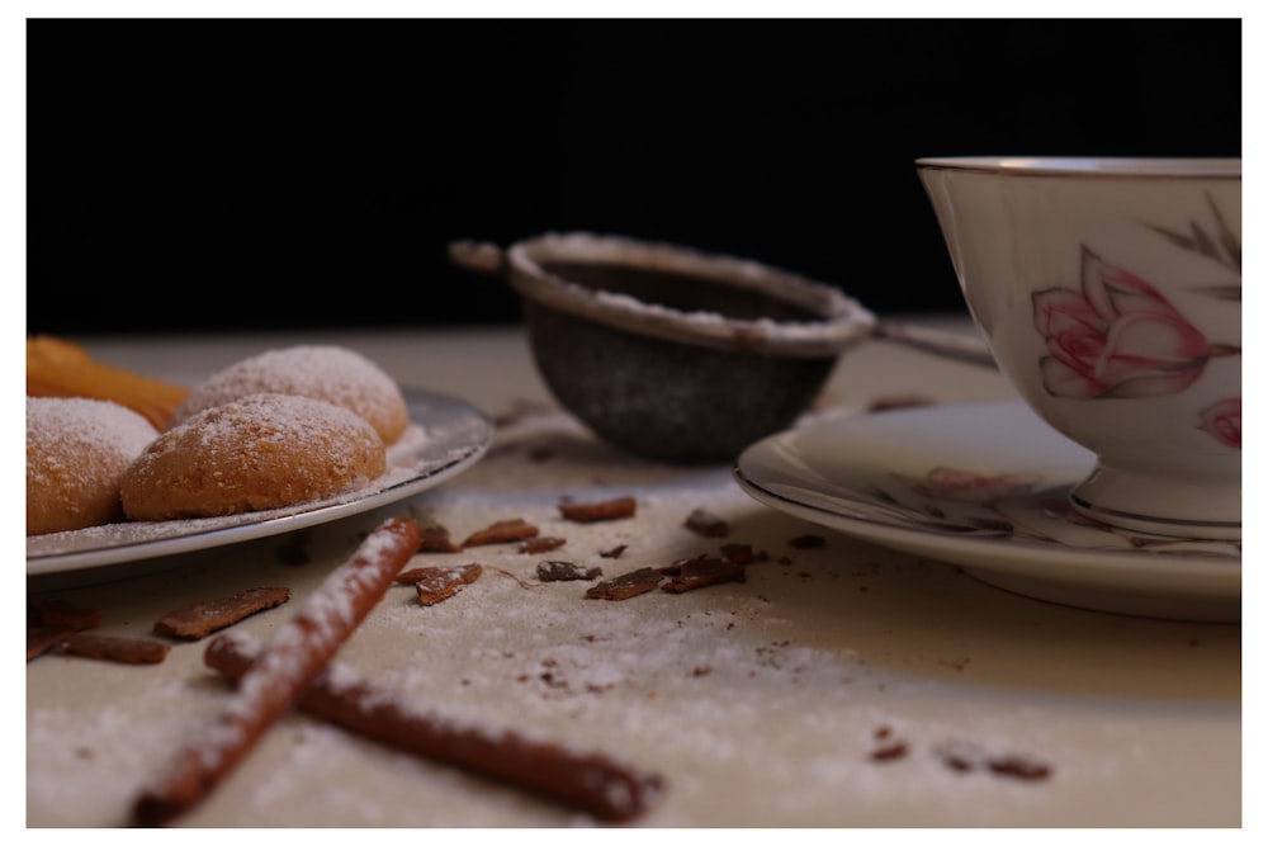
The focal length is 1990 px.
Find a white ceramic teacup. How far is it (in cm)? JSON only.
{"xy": [1113, 321], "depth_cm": 29.8}
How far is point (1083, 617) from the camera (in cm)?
29.8
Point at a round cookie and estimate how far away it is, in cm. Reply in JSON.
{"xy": [252, 459], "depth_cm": 31.4}
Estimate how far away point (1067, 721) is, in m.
0.264
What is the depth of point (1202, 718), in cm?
26.4
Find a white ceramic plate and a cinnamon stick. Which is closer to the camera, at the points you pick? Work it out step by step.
White ceramic plate: pixel (985, 509), depth ≈ 33.4 cm
Cinnamon stick: pixel (459, 740), depth ≈ 25.1 cm
Comparison: 25.1 < 33.4
Closer: cinnamon stick
